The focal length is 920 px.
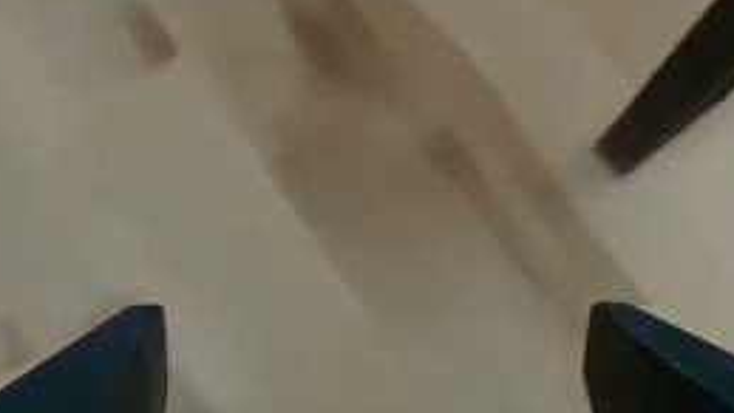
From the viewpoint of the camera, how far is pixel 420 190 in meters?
0.225

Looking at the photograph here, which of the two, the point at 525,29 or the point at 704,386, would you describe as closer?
the point at 704,386

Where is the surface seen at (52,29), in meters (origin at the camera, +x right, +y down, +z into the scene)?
(-0.082, -0.046, 0.232)

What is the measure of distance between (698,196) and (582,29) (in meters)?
0.051

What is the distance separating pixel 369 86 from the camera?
23.1 centimetres

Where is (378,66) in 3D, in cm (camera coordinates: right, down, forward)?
(0.3, -3.6, 23.3)

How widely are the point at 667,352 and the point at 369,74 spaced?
0.150 meters

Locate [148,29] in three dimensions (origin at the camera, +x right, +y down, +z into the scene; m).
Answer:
(-0.056, -0.046, 0.233)

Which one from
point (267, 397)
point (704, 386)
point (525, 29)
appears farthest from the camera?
point (525, 29)

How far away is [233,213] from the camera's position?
8.76 inches

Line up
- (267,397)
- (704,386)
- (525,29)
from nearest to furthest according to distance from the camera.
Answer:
(704,386) → (267,397) → (525,29)

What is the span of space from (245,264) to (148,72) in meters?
0.056

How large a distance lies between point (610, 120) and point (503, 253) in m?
0.044

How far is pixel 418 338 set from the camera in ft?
0.712

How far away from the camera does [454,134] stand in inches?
9.02

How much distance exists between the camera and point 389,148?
22.8cm

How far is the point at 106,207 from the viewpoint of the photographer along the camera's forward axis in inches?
8.74

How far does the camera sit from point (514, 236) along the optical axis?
0.733ft

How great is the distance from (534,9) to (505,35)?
1.0cm

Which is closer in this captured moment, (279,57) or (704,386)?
(704,386)

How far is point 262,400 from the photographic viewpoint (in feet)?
0.698
